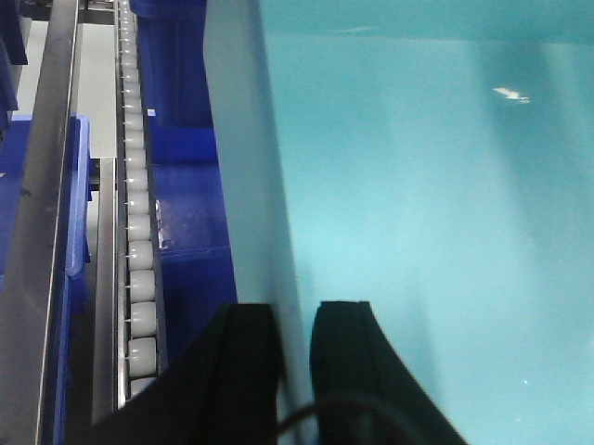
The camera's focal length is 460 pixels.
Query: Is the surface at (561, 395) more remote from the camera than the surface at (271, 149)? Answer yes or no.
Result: yes
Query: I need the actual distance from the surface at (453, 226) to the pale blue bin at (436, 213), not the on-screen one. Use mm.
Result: 11 millimeters
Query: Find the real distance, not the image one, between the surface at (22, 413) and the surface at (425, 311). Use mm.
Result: 277 millimeters
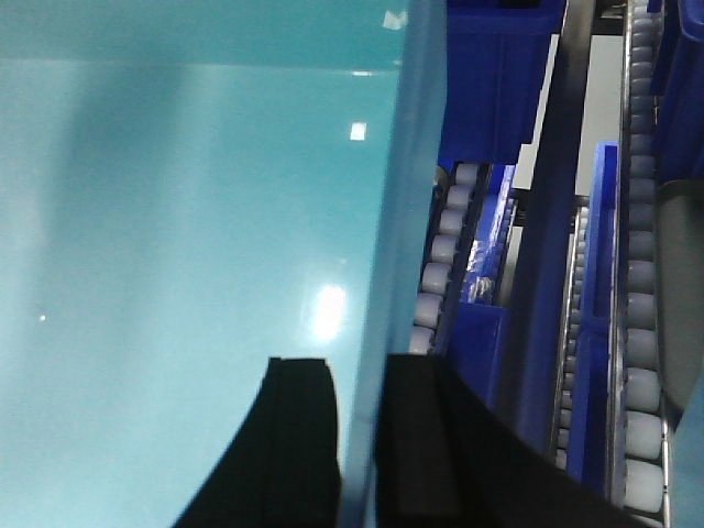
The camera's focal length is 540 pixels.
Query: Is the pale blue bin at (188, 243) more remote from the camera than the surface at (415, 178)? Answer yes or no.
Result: yes
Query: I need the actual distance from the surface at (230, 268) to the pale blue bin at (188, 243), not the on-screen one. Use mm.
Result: 19 millimeters
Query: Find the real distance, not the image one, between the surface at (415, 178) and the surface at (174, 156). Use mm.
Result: 120 millimeters
